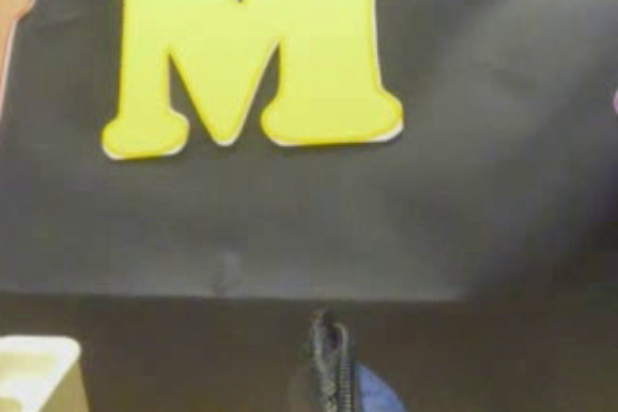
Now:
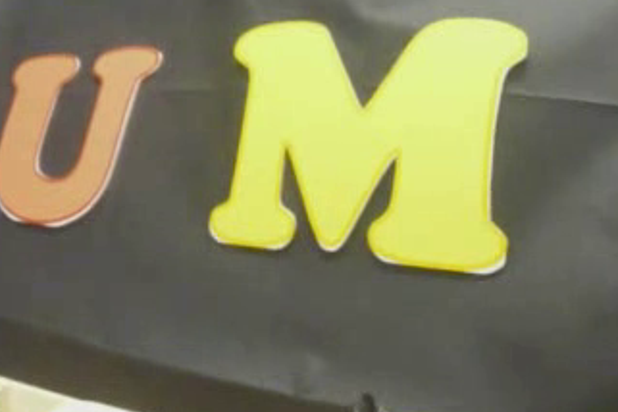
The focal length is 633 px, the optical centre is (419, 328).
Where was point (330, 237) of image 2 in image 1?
[224, 132]
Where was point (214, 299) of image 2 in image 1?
[117, 216]
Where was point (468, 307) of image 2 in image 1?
[373, 175]
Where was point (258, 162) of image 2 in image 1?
[143, 73]
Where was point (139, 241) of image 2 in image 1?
[34, 176]
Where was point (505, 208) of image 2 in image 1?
[395, 75]
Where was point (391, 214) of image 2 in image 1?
[282, 98]
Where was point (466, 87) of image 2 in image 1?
out of view
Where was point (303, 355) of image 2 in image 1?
[216, 254]
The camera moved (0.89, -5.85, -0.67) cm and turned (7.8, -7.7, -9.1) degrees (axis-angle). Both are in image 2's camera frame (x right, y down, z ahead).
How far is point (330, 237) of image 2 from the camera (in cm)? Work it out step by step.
Match in image 1: (224, 132)
Lens distortion: too large to triangulate
Depth ≈ 66.7 cm
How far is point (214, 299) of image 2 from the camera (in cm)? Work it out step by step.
Match in image 1: (117, 216)
Lens distortion: too large to triangulate
Depth ≈ 70.5 cm
